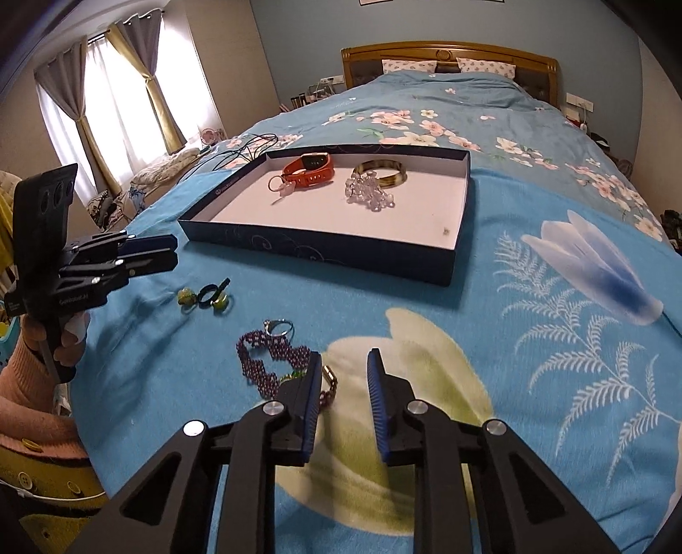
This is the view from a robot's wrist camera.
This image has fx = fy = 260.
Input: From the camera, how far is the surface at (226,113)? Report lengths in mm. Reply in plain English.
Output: Relative to the camera, the surface at (226,113) sits at a depth of 1884 millimetres.
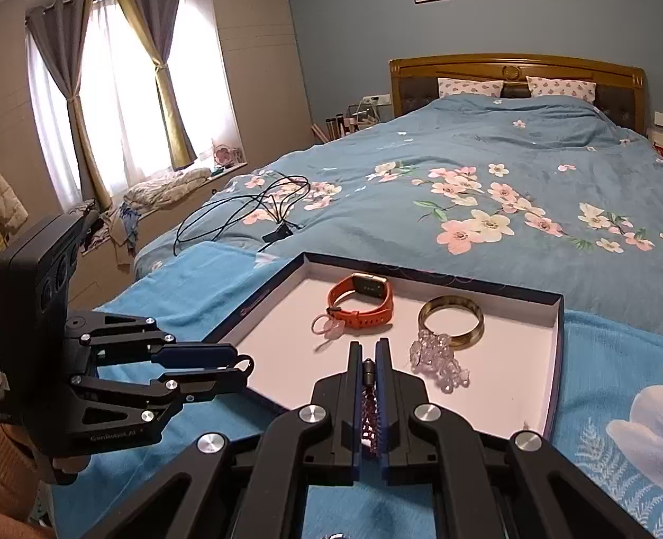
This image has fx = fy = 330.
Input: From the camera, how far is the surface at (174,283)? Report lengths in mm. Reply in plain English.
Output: Relative to the camera, the surface at (174,283) sits at a depth of 472 millimetres.
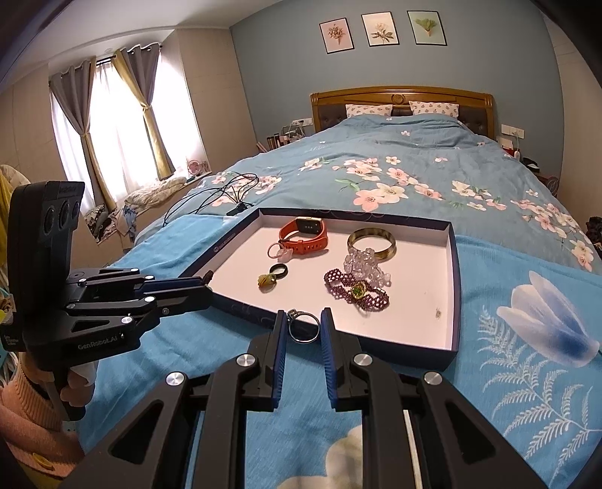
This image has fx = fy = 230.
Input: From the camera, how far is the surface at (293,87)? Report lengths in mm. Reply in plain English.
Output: Relative to the camera, the surface at (293,87) sits at a depth of 2043 millimetres.
